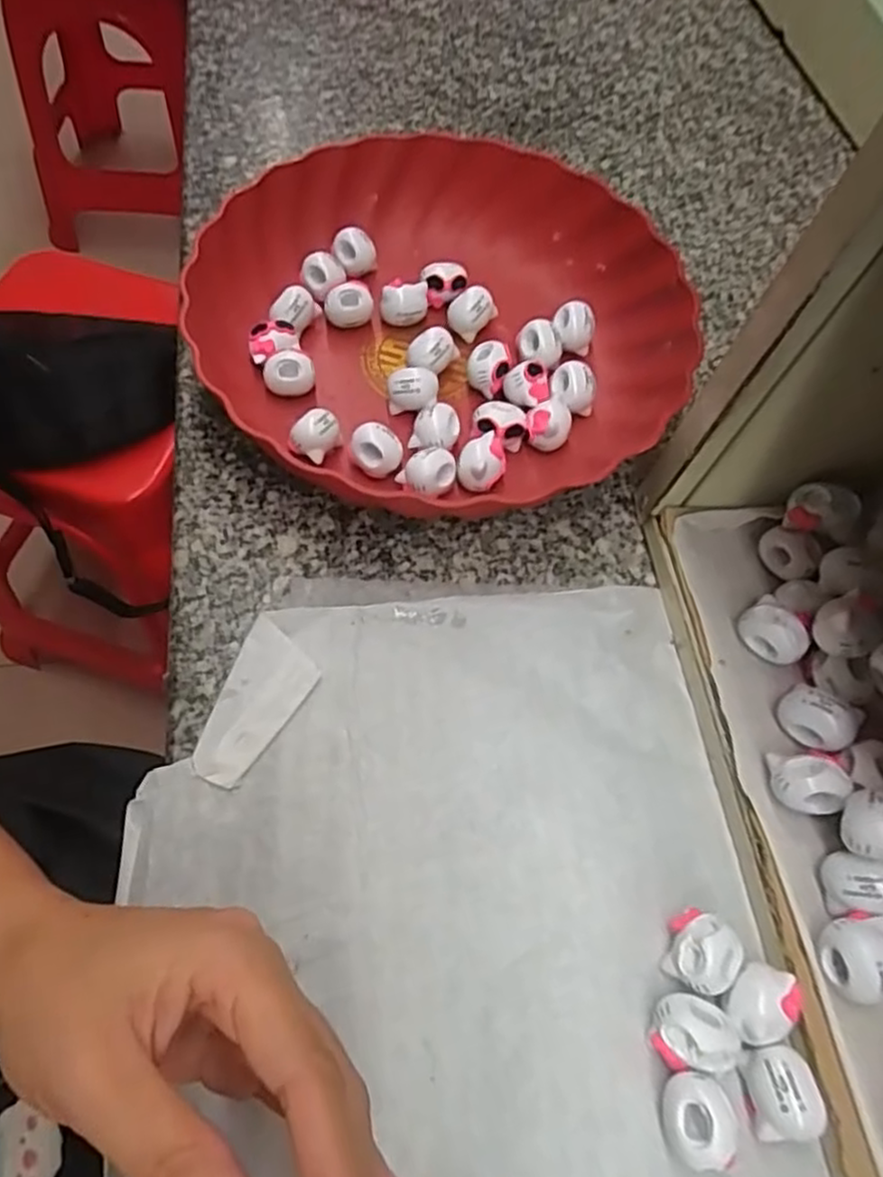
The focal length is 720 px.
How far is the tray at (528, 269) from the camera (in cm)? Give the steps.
Endpoints: (180, 333), (702, 333)
True size ≈ 26.7 cm
Apparent size = 702 − 180 = 522 px
Depth = focal length × true size / apparent size = 720 × 26.7 / 522 = 36.8 cm
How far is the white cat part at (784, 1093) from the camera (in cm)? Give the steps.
Endpoints: (773, 1045), (797, 1143)
True size ≈ 3.2 cm
Apparent size = √((797 − 773)² + (1143 − 1045)²) = 101 px
Depth = focal length × true size / apparent size = 720 × 3.2 / 101 = 22.8 cm
